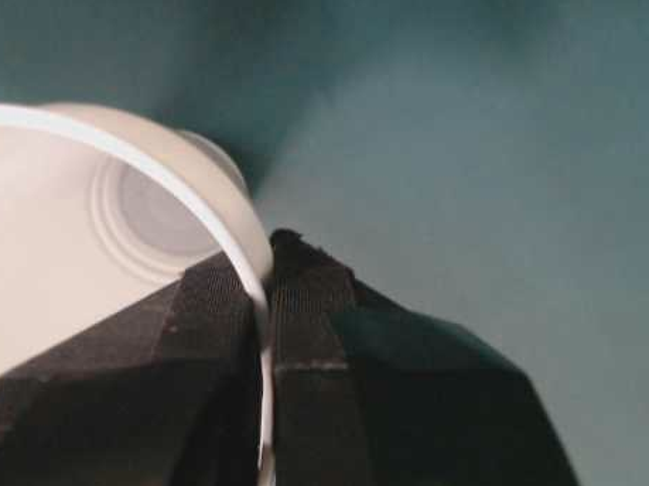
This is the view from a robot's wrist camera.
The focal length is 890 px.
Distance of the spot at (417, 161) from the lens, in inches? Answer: 7.7 in.
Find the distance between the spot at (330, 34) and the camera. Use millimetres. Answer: 187 mm.
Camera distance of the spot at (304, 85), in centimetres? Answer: 19.1 cm.
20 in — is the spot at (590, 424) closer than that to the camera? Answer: Yes.
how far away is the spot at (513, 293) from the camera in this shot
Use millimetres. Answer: 208 mm.
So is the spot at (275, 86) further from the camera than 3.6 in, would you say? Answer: Yes.
